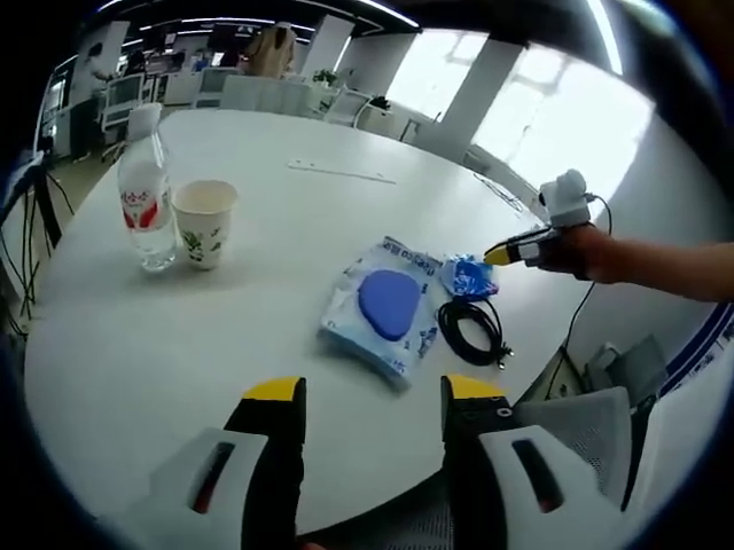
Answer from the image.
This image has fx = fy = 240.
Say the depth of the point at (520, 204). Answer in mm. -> About 1538mm.
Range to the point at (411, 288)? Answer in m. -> About 0.320m.
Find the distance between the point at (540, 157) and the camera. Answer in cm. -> About 192.8cm.
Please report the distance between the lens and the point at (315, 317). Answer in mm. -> About 245mm.
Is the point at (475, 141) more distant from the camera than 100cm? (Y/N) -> Y.
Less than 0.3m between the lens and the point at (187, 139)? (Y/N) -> N.
